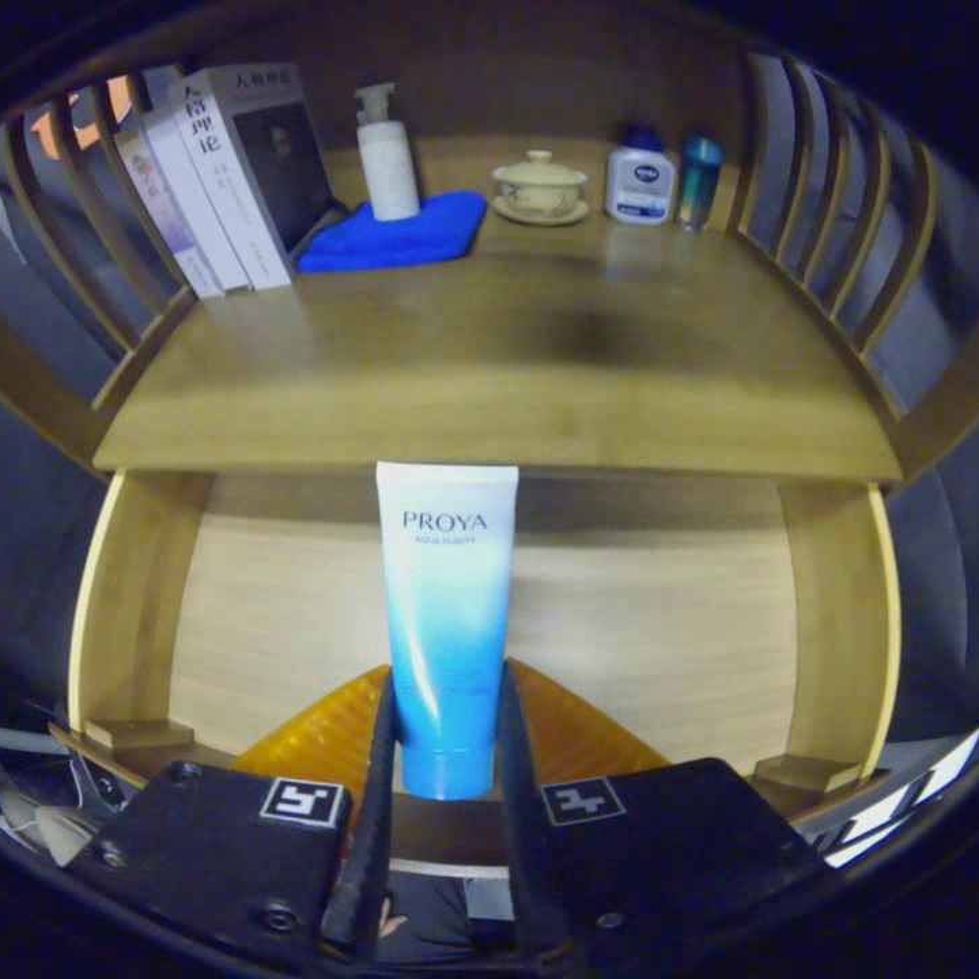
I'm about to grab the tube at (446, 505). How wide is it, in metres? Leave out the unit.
0.033
